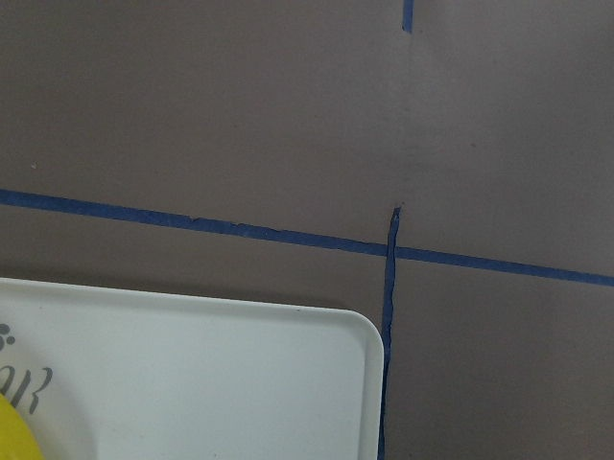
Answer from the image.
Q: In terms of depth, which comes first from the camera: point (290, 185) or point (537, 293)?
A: Going with point (290, 185).
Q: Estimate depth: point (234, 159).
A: Roughly 34.7 centimeters from the viewpoint.
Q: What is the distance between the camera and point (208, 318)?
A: Somewhere near 32.4 centimeters.
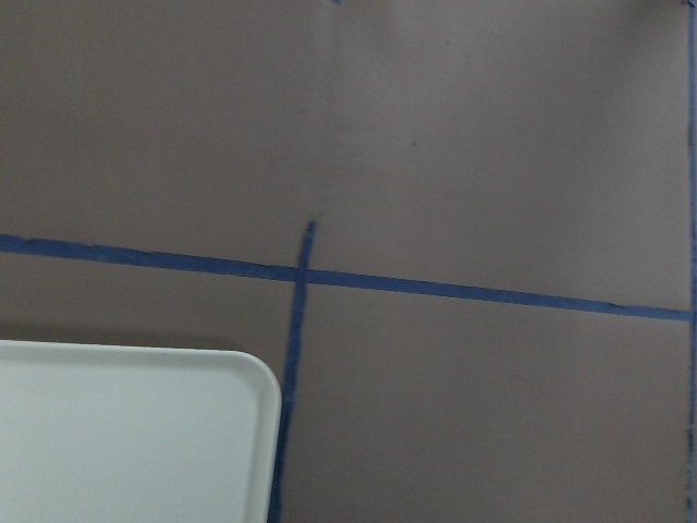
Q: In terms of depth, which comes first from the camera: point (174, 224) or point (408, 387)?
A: Going with point (174, 224).
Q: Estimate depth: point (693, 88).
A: Roughly 52.1 centimeters from the viewpoint.
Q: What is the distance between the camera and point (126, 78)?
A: Somewhere near 31.8 centimeters.
